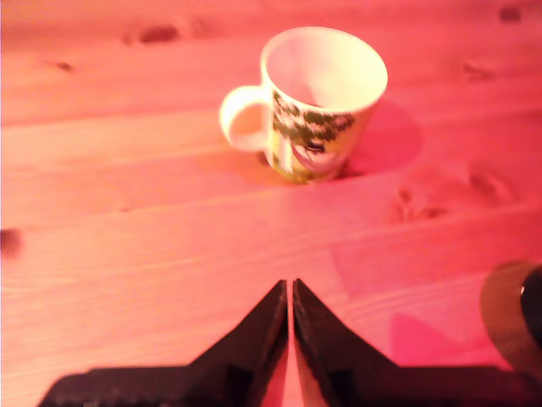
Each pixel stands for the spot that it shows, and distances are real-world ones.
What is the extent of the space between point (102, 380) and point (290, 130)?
20.7cm

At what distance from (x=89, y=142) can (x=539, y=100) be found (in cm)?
41.1

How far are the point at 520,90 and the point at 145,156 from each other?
0.361 m

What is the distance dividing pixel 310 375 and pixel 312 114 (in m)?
0.165

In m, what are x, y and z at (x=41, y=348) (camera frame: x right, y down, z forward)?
(-0.127, 0.081, 0.216)

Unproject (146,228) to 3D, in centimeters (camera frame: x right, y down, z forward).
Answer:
(-8.4, 1.7, 26.2)

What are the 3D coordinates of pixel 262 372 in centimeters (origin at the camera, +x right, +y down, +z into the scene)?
(-0.2, 3.6, 8.3)

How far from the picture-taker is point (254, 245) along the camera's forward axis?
0.263 m

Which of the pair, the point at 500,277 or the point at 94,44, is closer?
the point at 500,277

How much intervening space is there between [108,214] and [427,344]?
223 mm

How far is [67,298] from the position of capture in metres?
0.232

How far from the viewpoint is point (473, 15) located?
0.450 m

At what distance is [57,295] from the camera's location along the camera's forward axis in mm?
233

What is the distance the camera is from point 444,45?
412mm

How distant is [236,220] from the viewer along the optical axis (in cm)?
27.2

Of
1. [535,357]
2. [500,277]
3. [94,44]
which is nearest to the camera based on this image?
[535,357]

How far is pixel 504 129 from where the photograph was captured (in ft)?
1.141

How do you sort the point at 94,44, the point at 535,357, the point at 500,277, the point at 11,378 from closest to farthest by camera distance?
the point at 11,378, the point at 535,357, the point at 500,277, the point at 94,44

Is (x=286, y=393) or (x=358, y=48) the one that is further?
(x=358, y=48)

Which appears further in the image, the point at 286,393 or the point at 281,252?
the point at 281,252

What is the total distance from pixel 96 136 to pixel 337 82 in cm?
19.0

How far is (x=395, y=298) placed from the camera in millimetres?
250

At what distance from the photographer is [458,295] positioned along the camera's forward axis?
256 mm
